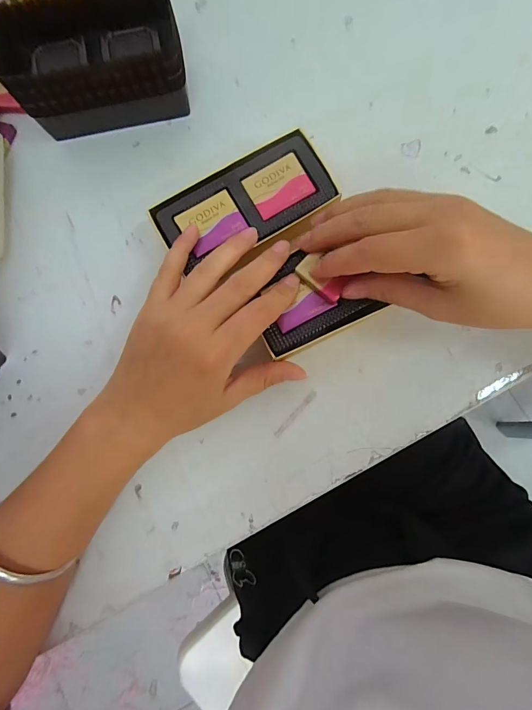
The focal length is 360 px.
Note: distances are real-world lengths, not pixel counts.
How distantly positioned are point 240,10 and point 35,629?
45.4 cm

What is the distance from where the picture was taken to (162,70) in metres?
0.226

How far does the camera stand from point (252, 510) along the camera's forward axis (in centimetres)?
23.7

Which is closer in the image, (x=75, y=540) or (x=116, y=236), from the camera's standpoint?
(x=75, y=540)

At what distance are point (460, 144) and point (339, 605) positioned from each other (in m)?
0.358

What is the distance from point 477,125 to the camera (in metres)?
0.264

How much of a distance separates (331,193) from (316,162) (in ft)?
0.073

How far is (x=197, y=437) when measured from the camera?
9.50 inches

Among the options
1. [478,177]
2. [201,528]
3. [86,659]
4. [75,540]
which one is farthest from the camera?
[86,659]

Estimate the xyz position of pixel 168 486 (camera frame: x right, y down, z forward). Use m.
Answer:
(-0.066, 0.088, 0.240)

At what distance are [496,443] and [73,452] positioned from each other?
3.345 feet

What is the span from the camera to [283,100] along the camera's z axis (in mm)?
274

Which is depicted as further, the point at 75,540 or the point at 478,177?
the point at 478,177

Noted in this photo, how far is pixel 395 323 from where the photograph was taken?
0.246 meters

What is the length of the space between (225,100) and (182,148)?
2.01 inches

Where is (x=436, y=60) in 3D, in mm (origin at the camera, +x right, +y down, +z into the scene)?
(129, -223, 272)

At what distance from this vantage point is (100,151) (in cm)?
26.7

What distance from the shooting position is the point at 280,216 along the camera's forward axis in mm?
229

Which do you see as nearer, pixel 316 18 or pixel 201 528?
pixel 201 528

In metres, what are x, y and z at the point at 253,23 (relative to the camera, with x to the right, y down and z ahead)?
(-0.011, -0.262, 0.279)

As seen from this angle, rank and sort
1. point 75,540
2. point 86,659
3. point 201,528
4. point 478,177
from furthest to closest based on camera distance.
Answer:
1. point 86,659
2. point 478,177
3. point 201,528
4. point 75,540

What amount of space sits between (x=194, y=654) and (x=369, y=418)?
47.8 centimetres

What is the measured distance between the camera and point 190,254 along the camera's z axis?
226 mm
